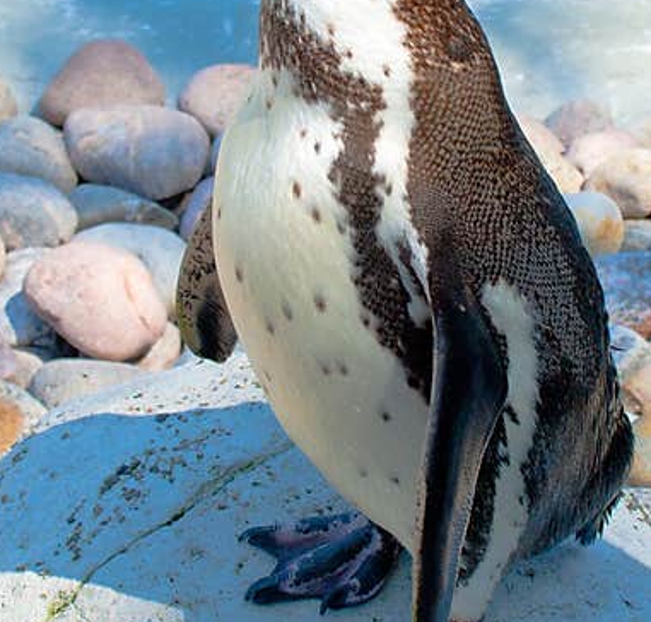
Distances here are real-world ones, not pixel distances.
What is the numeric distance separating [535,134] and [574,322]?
202cm

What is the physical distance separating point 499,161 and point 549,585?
0.59 m

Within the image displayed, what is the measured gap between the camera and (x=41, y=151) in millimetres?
3602

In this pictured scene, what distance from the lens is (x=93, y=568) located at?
6.74 feet

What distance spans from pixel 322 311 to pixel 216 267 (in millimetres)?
238

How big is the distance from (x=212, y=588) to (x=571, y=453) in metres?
0.48

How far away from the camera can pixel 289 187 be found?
1.62 metres

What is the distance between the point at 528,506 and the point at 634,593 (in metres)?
0.32

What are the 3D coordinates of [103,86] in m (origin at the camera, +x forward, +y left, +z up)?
(3.82, 0.51, 0.51)

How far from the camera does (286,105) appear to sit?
1.62 metres

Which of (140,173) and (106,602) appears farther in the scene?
(140,173)

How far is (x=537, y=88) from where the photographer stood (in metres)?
4.12

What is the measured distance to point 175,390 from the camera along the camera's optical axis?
2418 mm

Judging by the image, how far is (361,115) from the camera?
5.20 feet

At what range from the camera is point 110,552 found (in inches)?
81.5

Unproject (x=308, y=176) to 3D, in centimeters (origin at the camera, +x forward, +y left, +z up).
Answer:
(161, 2, 13)

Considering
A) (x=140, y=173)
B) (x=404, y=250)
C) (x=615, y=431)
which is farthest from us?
(x=140, y=173)

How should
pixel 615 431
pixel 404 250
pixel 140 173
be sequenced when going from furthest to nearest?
pixel 140 173 → pixel 615 431 → pixel 404 250

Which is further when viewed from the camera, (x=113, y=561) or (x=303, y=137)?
(x=113, y=561)

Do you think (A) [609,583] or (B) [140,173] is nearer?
(A) [609,583]

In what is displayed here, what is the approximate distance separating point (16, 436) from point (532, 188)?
143 centimetres

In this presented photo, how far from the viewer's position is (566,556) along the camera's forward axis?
204 centimetres

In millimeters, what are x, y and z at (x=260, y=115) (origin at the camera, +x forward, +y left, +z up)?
(1668, 65, 196)
